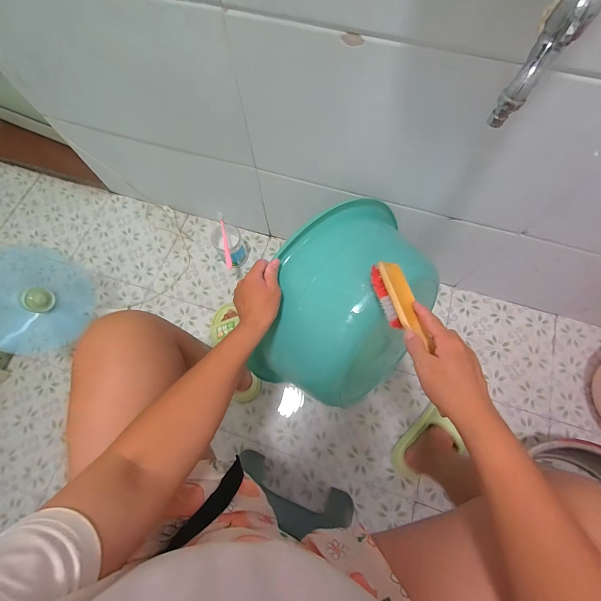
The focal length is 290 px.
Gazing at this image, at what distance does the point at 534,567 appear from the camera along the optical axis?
21.9 cm

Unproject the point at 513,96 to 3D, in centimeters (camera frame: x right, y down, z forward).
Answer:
(19.4, -18.5, 26.4)

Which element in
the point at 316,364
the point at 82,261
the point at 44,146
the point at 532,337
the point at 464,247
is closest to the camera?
the point at 316,364

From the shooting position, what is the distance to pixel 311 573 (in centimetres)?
25.9

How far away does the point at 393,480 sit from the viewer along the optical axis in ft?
2.374

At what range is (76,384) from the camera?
1.159ft

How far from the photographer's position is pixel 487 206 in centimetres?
58.4

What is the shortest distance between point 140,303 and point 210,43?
800mm

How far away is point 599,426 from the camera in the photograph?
2.555 feet

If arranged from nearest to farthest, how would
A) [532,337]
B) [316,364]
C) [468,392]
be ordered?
[468,392], [316,364], [532,337]

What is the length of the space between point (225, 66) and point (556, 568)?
3.977 feet

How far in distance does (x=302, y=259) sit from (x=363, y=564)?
426 mm

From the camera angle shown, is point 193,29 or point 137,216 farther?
point 137,216

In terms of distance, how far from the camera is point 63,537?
0.194m

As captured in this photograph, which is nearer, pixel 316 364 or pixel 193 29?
pixel 316 364

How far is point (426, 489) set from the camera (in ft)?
2.379

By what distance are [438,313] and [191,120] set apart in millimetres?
1016

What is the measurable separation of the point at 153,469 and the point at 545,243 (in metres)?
0.853

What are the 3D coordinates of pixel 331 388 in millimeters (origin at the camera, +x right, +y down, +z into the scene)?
(55, 158, 517)

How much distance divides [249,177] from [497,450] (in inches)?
45.77

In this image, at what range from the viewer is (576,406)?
79.1cm

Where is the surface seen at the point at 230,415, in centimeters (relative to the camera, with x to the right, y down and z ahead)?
(-19.5, 31.9, 80.6)

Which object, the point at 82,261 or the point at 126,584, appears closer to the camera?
the point at 126,584
